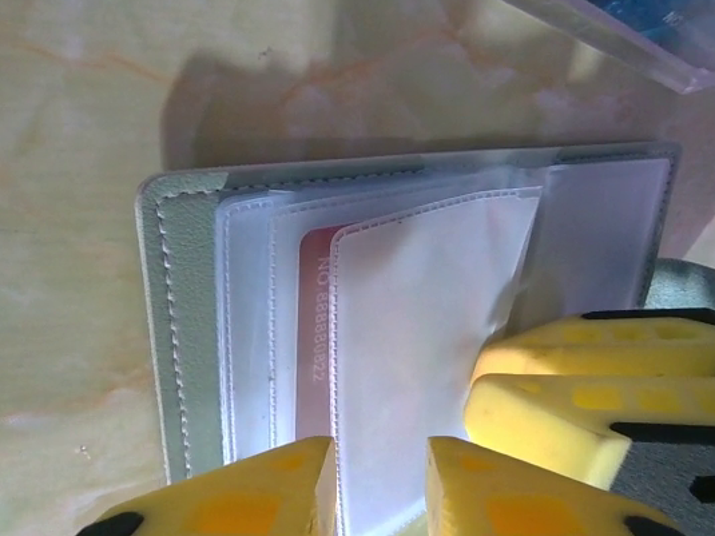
The lateral move that lines the hand up with the red credit card at <313, 305> is 0.014 metres to the left.
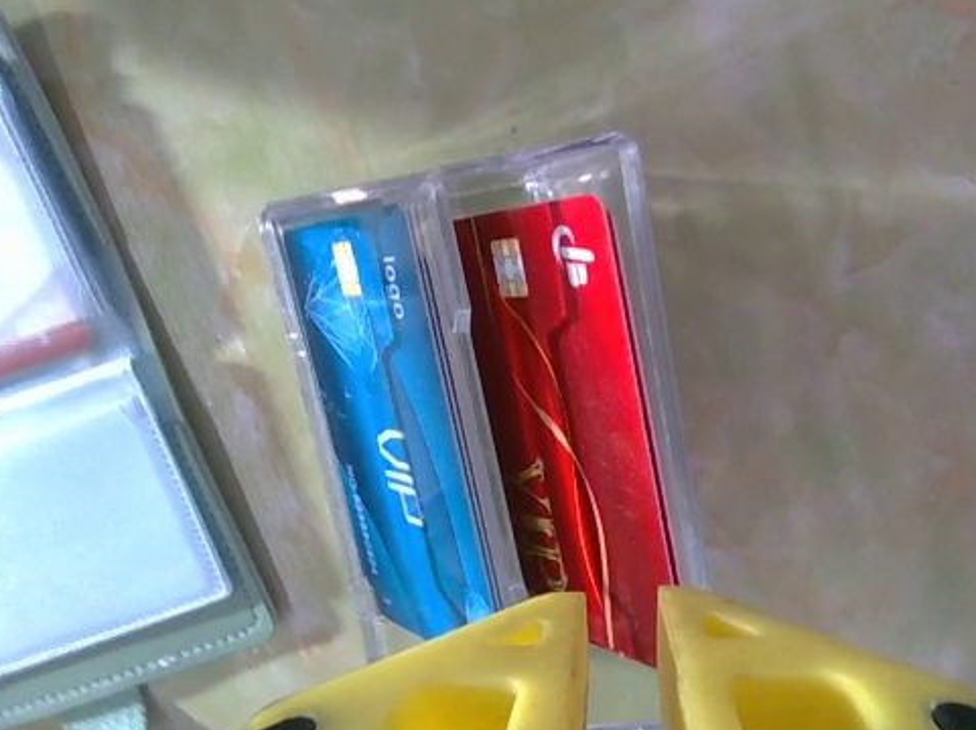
The lateral move that lines the hand up with the card holder at <108, 578> is 0.121 metres to the left.
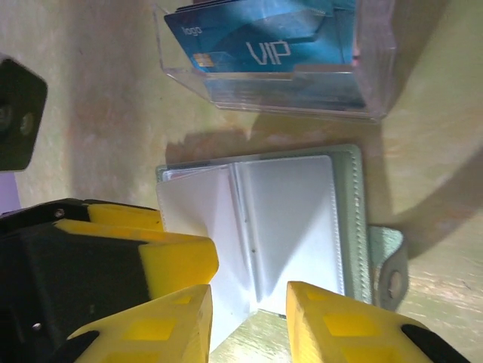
The lateral move that lines the hand up with the blue credit card at <230, 35> is 0.008 metres to the left.
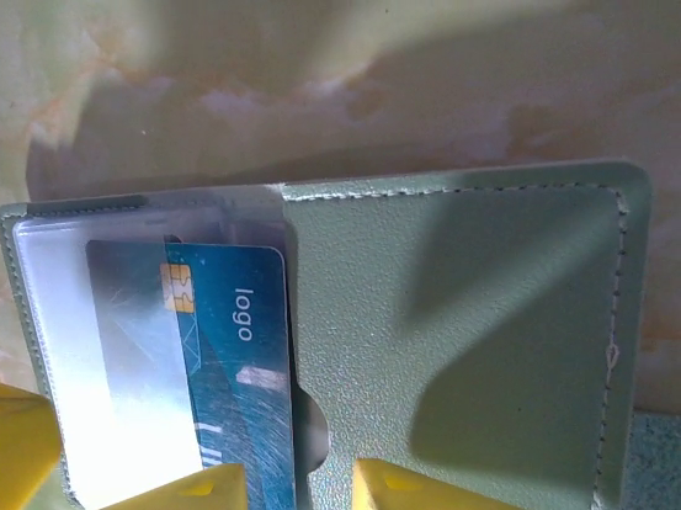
The lateral move that lines the hand up with the blue credit card at <225, 292> is 0.015 metres to the left.
